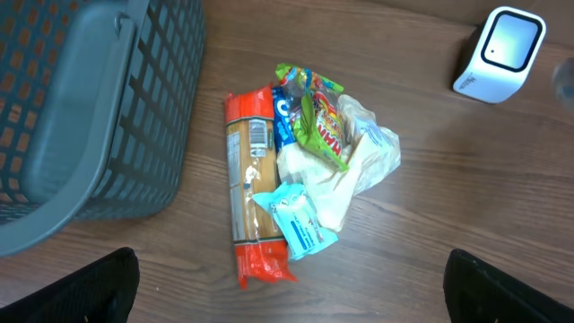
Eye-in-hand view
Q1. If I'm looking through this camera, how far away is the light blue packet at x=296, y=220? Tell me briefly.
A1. From where the picture was taken, the light blue packet at x=296, y=220 is about 39.8cm away.

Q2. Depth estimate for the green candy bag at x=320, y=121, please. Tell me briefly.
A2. The depth of the green candy bag at x=320, y=121 is 39.8cm.

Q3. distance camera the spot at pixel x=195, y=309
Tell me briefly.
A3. The spot at pixel x=195, y=309 has a depth from the camera of 42.0cm.

